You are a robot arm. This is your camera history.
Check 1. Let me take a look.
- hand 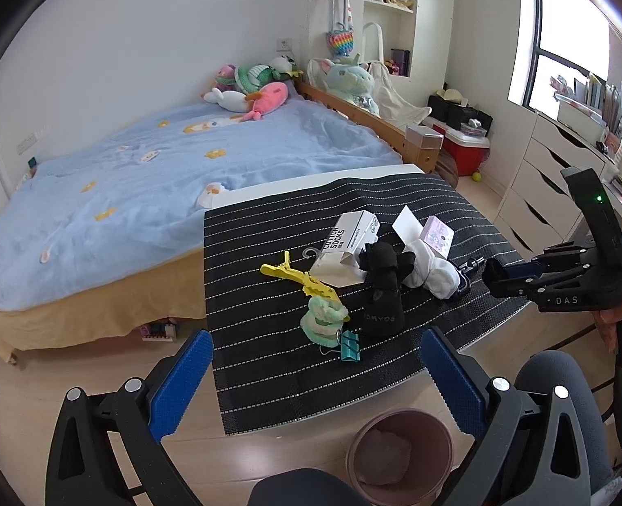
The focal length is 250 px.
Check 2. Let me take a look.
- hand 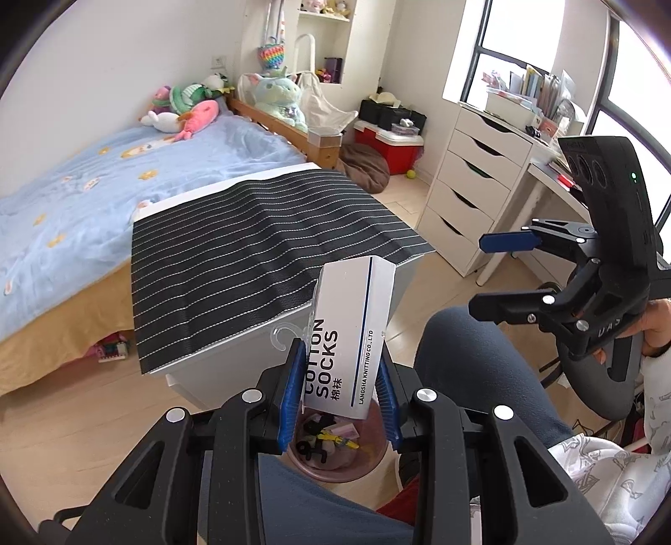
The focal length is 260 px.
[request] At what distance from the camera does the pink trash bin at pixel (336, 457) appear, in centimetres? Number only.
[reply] 53.8
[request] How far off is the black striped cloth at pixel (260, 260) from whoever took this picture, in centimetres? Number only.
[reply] 31.8
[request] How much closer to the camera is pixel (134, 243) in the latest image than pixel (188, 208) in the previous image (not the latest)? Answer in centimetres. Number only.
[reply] 16.0
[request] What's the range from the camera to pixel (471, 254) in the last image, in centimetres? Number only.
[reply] 101.1
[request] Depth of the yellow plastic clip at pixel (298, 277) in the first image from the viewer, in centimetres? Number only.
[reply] 24.9
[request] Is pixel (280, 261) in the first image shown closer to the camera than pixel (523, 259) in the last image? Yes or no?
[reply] Yes
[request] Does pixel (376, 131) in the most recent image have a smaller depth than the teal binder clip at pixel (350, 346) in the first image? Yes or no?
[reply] No
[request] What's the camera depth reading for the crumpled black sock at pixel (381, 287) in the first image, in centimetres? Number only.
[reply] 20.9
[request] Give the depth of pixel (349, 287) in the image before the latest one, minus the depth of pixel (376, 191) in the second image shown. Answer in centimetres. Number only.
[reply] -118.1
